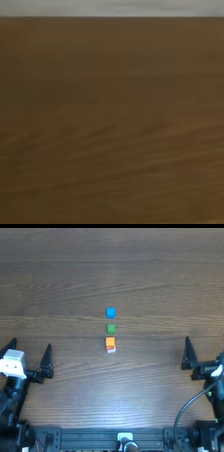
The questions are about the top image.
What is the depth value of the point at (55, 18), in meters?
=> 0.632 meters
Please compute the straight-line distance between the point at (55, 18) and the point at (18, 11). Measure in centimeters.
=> 5.4 centimeters
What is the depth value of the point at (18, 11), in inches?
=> 24.9 inches
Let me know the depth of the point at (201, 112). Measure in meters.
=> 0.444 meters
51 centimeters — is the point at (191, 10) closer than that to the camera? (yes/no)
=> No
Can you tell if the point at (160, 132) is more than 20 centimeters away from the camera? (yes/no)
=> Yes
